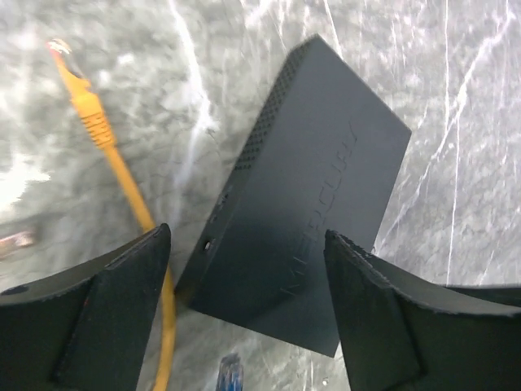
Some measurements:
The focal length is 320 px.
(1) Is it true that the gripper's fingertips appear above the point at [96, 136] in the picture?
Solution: no
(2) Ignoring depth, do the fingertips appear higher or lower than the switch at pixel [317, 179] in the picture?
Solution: lower
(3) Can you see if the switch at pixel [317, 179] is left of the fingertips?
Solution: no
